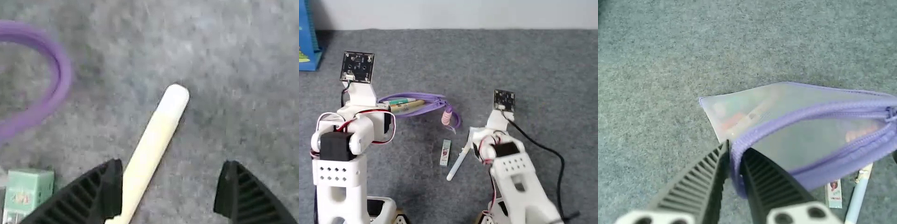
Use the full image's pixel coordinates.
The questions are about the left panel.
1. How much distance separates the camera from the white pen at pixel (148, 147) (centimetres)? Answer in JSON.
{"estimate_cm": 16.4}
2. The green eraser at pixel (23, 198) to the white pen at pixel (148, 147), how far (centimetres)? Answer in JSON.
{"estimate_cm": 6.1}
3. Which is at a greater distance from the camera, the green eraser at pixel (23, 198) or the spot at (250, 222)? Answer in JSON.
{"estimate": "green eraser at pixel (23, 198)"}
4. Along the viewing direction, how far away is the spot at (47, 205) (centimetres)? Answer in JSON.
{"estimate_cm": 10.0}
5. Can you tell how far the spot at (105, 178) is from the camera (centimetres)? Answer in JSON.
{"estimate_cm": 11.6}
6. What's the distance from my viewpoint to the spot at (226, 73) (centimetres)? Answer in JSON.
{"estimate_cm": 16.9}
